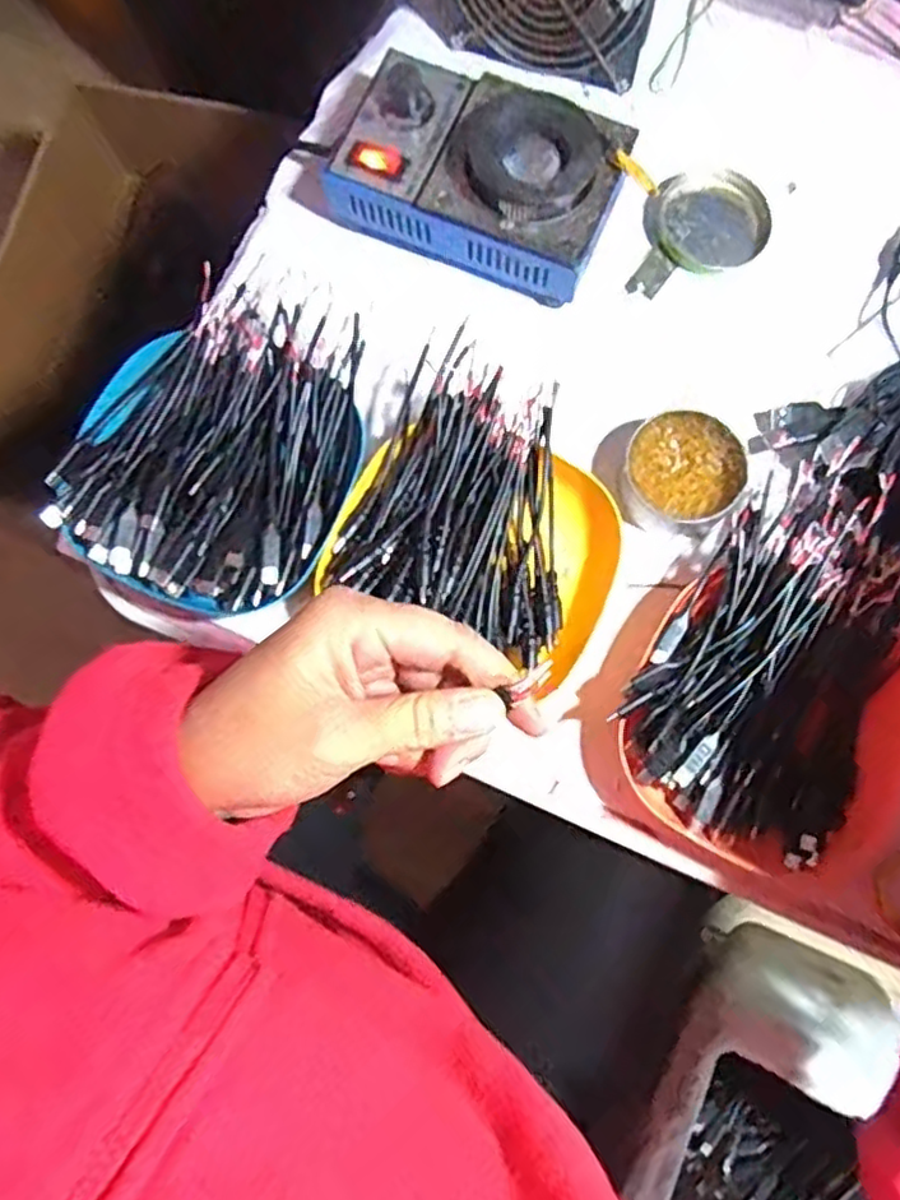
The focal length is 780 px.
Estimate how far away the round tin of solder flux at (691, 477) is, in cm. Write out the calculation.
Endpoints: (620, 472), (748, 471)
Real size ≈ 6.8 cm
Size in pixels = √((748 − 620)² + (472 − 471)²) = 128 px
Depth = focal length × real size ÷ size in pixels = 780 × 6.8 ÷ 128 = 41.4 cm
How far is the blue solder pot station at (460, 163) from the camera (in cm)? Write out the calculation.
Endpoints: (350, 121), (606, 221)
Real size ≈ 15.3 cm
Size in pixels = √((606 − 350)² + (221 − 121)²) = 275 px
Depth = focal length × real size ÷ size in pixels = 780 × 15.3 ÷ 275 = 43.4 cm
